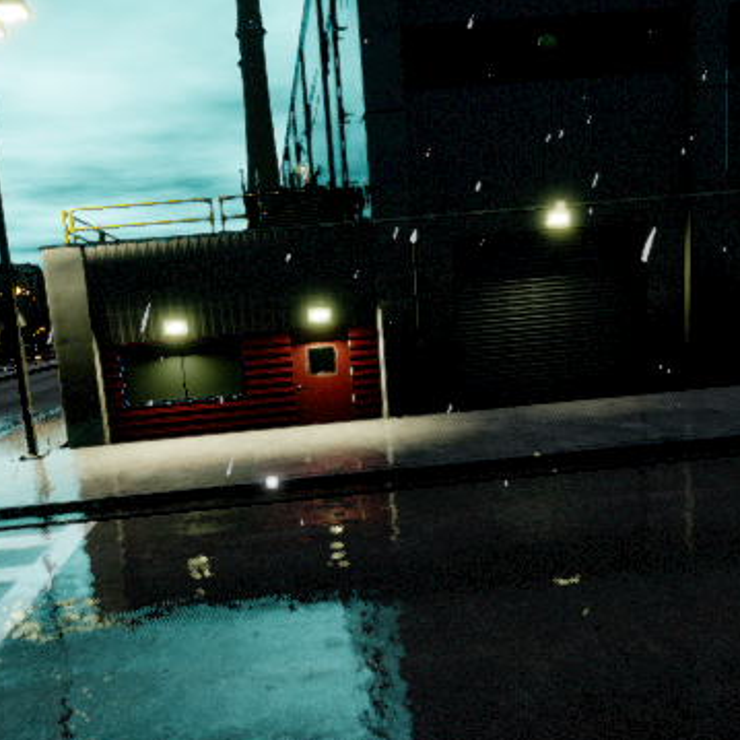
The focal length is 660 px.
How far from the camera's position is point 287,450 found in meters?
13.8

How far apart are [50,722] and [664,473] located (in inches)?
388

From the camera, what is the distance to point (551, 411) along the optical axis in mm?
16380

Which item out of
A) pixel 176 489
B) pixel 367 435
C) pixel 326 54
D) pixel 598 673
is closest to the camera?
pixel 598 673

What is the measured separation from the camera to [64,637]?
639cm

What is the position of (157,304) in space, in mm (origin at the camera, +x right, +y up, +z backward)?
(-5295, 1583, -15909)

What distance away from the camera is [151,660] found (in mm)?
5890

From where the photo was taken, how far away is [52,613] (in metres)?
6.98

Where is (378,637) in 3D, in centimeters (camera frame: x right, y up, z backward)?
(5, -257, -619)

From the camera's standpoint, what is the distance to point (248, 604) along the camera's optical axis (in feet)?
23.0

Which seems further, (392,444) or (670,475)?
(392,444)

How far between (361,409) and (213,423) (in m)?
3.81

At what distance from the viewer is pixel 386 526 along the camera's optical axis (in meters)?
9.39

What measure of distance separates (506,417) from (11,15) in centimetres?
1430

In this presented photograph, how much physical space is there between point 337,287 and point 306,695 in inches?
485

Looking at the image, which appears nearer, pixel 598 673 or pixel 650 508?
pixel 598 673

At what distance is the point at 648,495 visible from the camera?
1019 cm

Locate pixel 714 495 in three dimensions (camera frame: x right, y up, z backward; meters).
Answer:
(4.90, -1.86, -10.02)

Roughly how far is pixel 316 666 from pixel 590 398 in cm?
1421

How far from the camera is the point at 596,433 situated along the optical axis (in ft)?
44.2

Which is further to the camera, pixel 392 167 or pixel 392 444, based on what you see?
pixel 392 167

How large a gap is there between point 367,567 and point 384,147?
1145 centimetres

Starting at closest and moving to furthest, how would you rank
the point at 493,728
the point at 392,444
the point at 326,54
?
the point at 493,728 < the point at 392,444 < the point at 326,54
